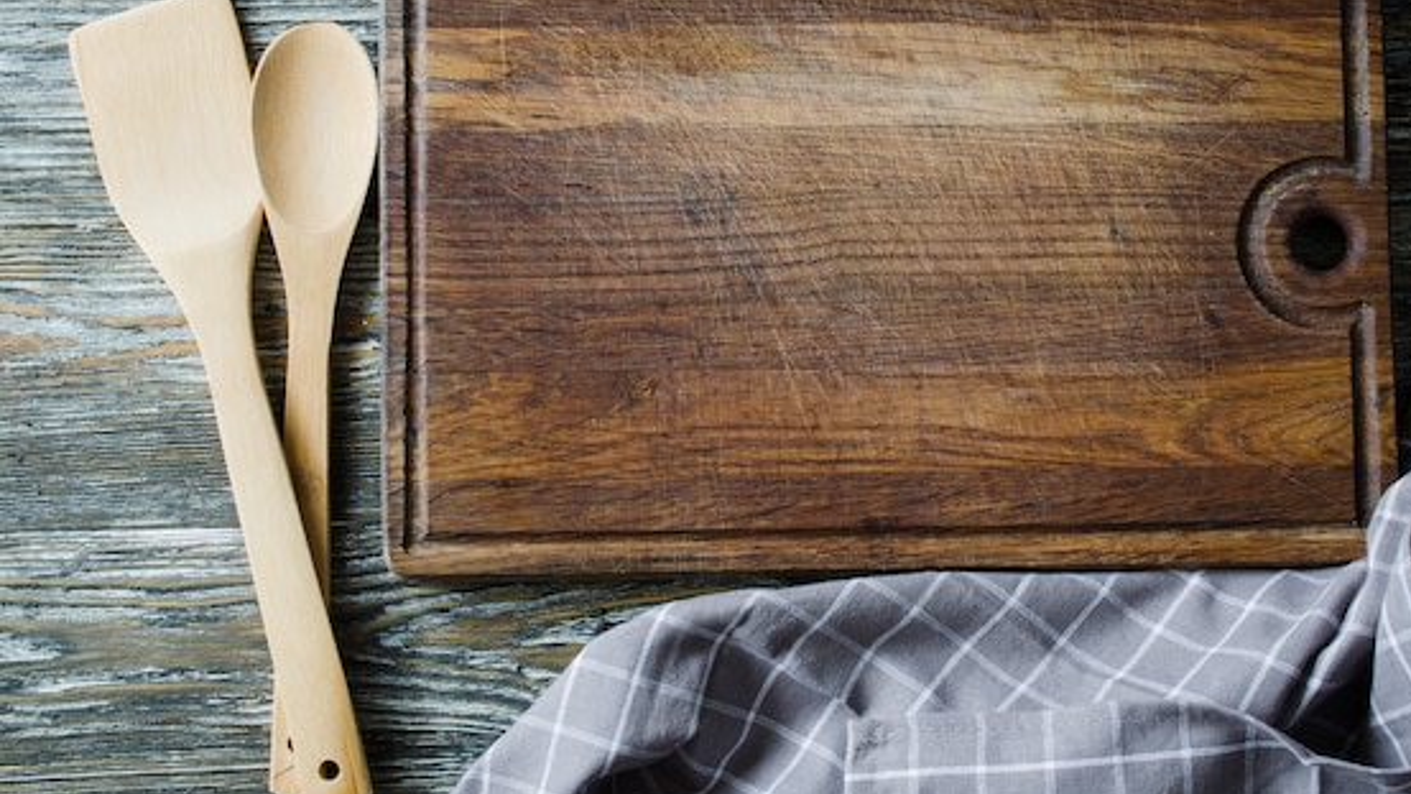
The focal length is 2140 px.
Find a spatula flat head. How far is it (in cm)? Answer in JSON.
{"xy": [172, 118], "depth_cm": 78.5}
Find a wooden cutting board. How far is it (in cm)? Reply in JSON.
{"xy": [881, 246], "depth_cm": 78.5}
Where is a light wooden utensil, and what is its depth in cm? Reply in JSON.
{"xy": [207, 274], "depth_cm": 78.2}
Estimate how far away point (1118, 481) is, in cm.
78.2
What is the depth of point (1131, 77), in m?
0.790
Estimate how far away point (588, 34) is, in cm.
78.7
